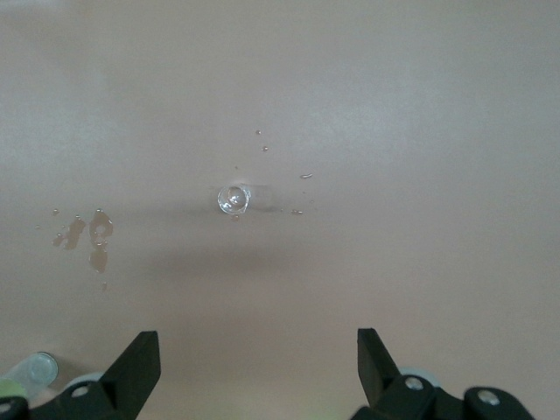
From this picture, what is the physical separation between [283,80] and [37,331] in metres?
0.699

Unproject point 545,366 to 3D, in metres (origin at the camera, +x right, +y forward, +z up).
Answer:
(0.509, 0.648, -0.299)

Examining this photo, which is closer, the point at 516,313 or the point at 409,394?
the point at 409,394

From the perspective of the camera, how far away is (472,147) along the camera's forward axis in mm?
594

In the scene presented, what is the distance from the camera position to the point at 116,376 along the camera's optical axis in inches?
4.50

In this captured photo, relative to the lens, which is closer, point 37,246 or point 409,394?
point 409,394

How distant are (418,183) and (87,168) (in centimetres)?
61.3

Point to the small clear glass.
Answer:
[234,199]

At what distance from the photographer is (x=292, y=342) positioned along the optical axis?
667 millimetres

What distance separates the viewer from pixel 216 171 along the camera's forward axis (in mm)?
621

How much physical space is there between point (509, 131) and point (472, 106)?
0.265 ft

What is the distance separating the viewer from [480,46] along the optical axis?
22.44 inches

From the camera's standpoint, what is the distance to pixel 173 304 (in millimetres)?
665

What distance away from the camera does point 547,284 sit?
2.049 feet

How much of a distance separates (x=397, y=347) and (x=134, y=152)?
62.5cm

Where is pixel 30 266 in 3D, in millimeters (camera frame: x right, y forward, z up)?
(-500, 666, -109)

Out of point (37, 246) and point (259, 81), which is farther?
point (37, 246)

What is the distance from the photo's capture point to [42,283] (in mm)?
670
